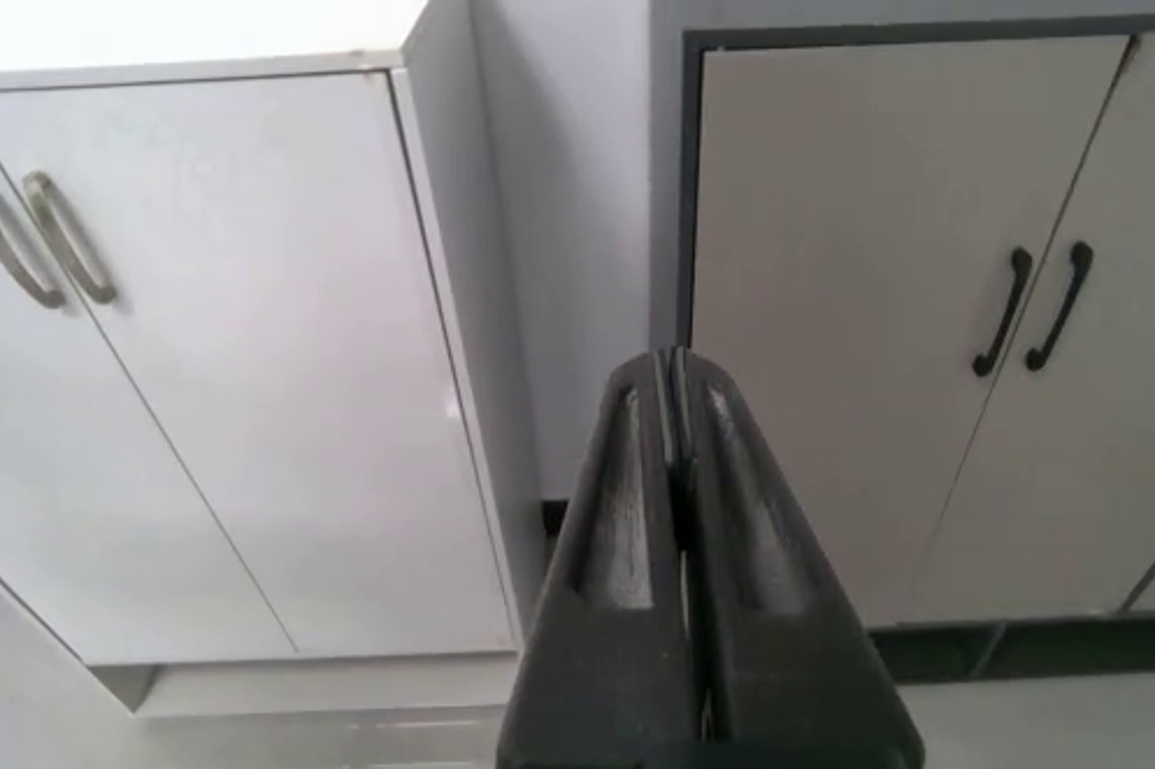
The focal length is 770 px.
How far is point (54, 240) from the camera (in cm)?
59.7
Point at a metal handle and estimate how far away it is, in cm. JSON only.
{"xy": [42, 193], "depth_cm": 56.4}
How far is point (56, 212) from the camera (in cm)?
57.9
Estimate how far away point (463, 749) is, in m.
1.008
